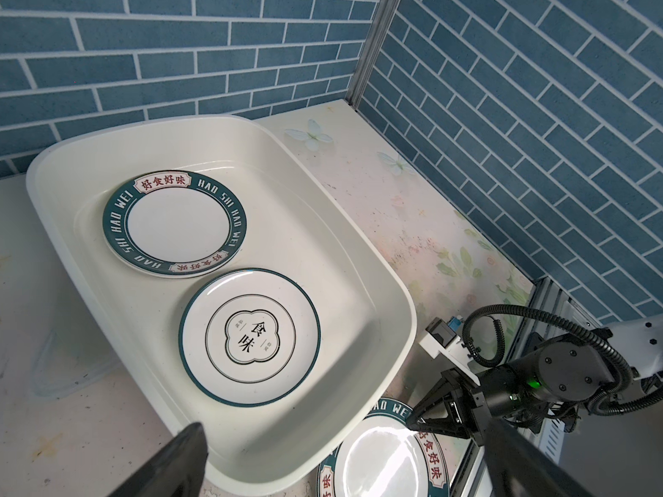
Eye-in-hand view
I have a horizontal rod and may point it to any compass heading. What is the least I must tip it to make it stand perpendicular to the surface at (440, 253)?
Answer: 90 deg
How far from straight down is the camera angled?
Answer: 41 deg
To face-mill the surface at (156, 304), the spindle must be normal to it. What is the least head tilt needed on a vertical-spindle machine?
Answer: 1 deg
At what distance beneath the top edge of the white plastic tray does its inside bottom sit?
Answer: 0.087 metres
